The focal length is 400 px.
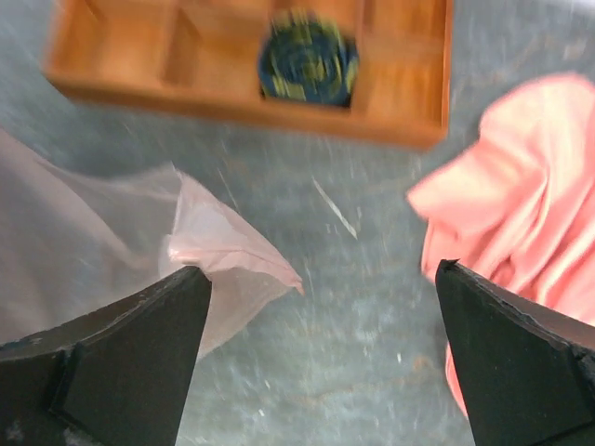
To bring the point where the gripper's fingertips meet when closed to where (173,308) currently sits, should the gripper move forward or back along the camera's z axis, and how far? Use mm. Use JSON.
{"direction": "back", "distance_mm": 34}

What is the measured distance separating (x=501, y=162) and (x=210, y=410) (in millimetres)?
363

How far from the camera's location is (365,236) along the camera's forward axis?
1.261ft

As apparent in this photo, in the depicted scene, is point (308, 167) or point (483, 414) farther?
point (308, 167)

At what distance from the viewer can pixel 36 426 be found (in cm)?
6.5

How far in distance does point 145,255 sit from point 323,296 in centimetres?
16.4

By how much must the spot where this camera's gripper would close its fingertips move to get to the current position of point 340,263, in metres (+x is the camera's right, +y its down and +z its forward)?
(0.032, 0.021, 0.229)

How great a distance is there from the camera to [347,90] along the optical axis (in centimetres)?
33.7

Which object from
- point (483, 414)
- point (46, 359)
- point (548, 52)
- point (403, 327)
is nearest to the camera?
point (46, 359)

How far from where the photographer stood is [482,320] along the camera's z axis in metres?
0.103

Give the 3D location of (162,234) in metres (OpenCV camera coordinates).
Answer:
(-0.120, 0.010, 0.369)

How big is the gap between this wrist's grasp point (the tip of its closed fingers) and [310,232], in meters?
0.232

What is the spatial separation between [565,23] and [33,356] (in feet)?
1.890

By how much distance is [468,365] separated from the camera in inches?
4.51

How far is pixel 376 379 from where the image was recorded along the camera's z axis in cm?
36.3

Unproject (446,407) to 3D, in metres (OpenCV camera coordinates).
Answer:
(0.140, 0.173, 0.364)

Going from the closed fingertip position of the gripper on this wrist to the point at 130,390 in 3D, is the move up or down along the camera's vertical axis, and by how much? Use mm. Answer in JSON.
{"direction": "down", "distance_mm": 20}

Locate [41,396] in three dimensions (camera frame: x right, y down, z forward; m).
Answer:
(-0.039, 0.027, 0.065)

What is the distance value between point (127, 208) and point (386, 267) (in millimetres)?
243

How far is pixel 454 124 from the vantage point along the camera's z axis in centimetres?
41.0

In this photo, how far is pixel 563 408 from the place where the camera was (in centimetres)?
6.7

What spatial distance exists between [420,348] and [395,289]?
6.0 centimetres

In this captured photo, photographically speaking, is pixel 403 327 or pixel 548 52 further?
pixel 548 52

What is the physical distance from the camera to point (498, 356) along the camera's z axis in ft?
0.306

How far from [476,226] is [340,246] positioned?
0.133 metres

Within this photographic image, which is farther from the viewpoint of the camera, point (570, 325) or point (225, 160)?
point (225, 160)

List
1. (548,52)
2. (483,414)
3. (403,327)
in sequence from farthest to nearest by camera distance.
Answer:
(548,52)
(403,327)
(483,414)
